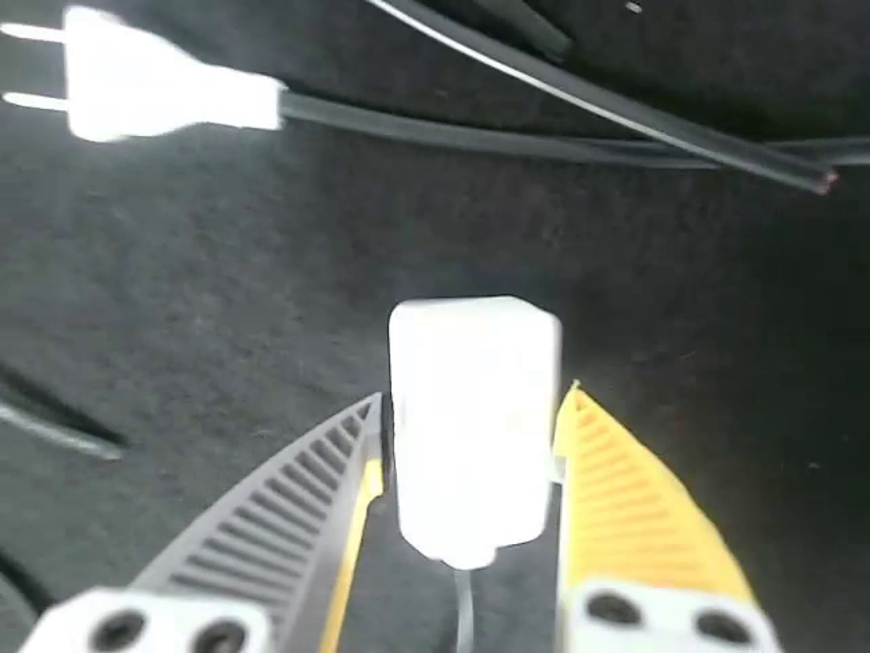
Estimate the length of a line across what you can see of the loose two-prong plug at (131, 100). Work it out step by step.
True span ~ 2.5 cm
Edge pixels: (114, 142), (157, 36)
Span in the image = sqrt((157 - 114)**2 + (142 - 36)**2) = 114 px
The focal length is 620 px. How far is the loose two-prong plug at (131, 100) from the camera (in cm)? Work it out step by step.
Distance = focal length * true span / span in the image = 620 * 2.5 / 114 = 13.6 cm
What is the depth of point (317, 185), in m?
0.137
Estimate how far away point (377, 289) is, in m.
0.141
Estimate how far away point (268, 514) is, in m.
0.094
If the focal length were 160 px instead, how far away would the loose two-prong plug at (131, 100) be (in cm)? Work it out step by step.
Distance = focal length * true span / span in the image = 160 * 2.5 / 114 = 3.5 cm
